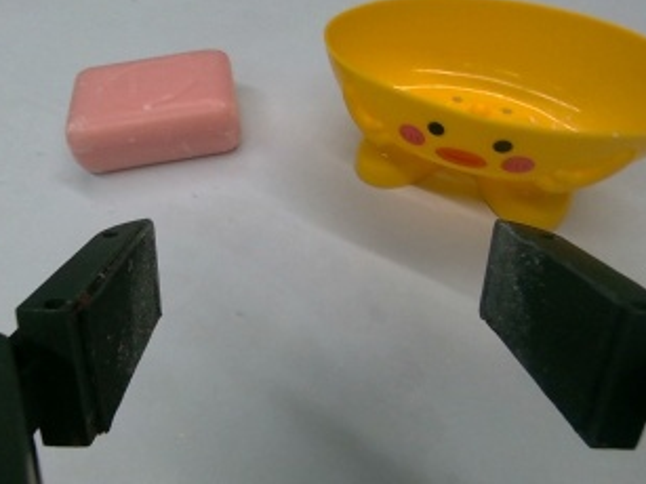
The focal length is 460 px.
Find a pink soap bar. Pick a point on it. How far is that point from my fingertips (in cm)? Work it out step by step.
Where the fingertips would meet: pixel (319, 257), depth ≈ 11.2 cm
Pink soap bar: pixel (152, 114), depth ≈ 20.0 cm
Forward = object depth - fingertip depth = 20.0 - 11.2 = 8.8 cm
Right of the fingertips ≈ -6.6 cm
Down from the fingertips ≈ -5.8 cm
Distance = √(forward² + right² + down²) = √(8.8² + (-6.6)² + (-5.8)²) = 12.4 cm
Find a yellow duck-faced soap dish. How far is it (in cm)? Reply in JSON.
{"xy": [512, 91], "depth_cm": 18.9}
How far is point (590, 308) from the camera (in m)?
0.070
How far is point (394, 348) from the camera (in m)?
0.159
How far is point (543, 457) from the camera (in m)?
0.136
